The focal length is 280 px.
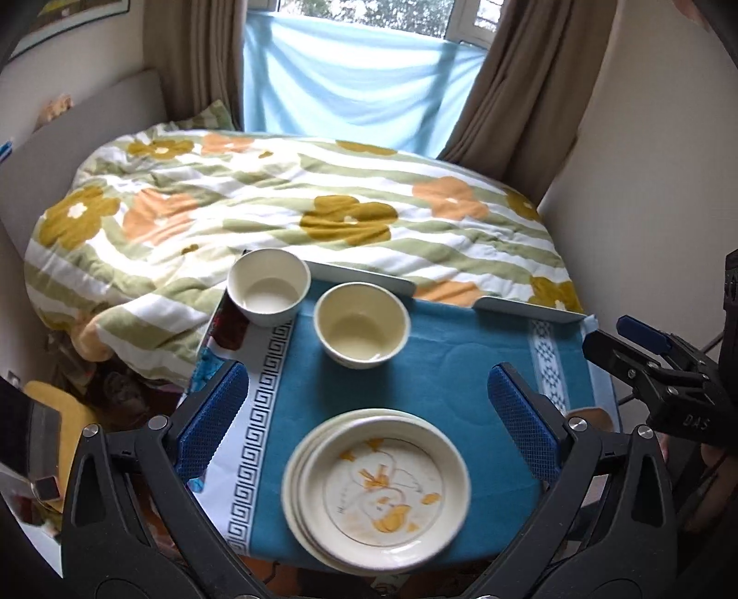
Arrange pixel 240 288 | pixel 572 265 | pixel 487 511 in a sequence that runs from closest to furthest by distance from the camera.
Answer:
1. pixel 487 511
2. pixel 240 288
3. pixel 572 265

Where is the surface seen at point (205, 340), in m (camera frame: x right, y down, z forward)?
(-0.188, 0.066, 0.283)

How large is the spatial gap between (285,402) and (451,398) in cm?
20.2

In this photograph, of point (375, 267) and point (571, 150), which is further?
point (571, 150)

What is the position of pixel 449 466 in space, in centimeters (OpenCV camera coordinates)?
(8.5, 19.2, 24.4)

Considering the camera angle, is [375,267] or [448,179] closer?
[375,267]

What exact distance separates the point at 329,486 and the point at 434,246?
0.647m

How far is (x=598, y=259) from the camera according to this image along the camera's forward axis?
0.730 m

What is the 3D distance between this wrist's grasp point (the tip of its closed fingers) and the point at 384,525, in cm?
21.6

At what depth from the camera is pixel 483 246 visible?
828 millimetres

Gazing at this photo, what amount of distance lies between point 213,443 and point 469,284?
0.711 meters

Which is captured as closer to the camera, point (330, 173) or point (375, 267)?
point (375, 267)

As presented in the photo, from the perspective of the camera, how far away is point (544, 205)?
1.093 m

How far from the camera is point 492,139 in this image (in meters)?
1.027

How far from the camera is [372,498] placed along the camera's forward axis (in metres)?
0.221

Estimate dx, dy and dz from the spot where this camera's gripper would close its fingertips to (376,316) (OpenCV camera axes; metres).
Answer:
(0.011, 0.007, 0.230)

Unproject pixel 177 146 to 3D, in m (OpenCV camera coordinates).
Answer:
(-0.760, -0.548, 0.844)

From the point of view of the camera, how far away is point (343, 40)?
2.930ft

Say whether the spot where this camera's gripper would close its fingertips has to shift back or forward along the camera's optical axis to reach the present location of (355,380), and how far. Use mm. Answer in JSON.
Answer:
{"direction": "forward", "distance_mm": 195}

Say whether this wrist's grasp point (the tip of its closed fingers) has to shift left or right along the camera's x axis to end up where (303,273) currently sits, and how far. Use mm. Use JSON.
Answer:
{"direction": "left", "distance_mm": 83}

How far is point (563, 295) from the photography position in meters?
0.739

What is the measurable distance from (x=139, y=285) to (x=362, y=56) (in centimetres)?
120.7

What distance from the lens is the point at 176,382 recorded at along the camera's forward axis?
53.1 cm

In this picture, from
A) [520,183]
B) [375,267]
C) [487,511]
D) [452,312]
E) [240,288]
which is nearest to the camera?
[487,511]

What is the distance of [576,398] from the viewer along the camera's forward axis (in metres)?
0.344

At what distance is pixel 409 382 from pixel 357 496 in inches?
6.14

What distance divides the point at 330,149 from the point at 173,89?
0.905m
